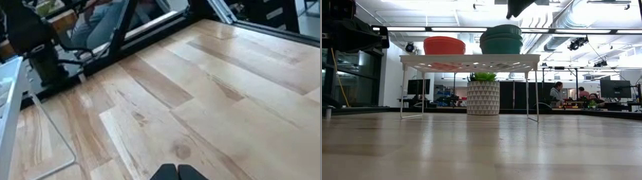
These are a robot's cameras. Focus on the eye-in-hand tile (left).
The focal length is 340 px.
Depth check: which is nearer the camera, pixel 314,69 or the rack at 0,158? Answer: The rack at 0,158
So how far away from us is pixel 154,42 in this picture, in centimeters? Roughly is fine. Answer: 79 centimeters
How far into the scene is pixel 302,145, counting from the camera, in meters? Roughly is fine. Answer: 0.34 meters
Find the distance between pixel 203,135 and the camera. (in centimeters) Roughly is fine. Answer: 41 centimeters
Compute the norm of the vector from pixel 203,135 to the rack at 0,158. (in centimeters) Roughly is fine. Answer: 26 centimeters
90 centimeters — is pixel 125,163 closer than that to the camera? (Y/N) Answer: Y
